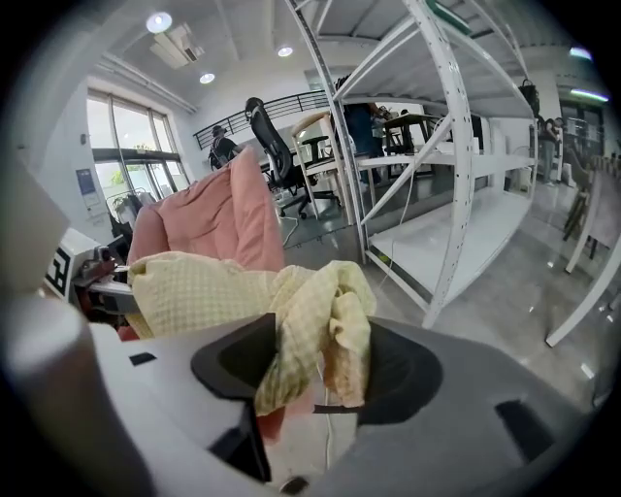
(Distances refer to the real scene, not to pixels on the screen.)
As the crow flies, pixel (219,149) to pixel (349,191) is 88.3 inches.
Of the pair pixel (378,207) and pixel (219,149), the one farther out is pixel (219,149).
Of pixel (310,234) and pixel (266,256), the one farther from the camera is pixel (310,234).
Pixel (410,149) has a depth from the camera of 93.0 inches.
